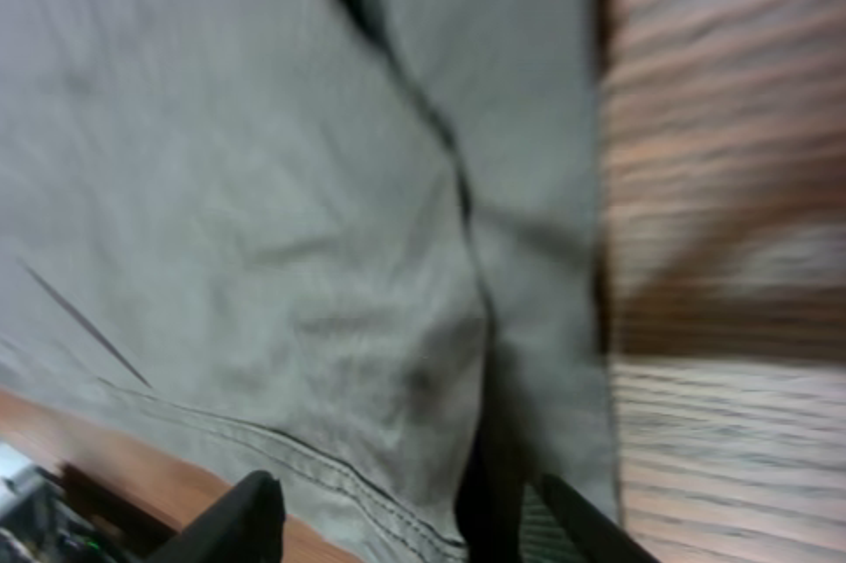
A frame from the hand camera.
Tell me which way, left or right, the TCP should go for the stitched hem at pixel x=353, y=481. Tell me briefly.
Should be left.
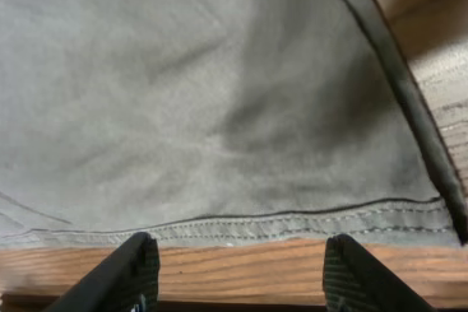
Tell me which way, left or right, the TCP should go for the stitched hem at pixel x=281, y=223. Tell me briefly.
Should be right.
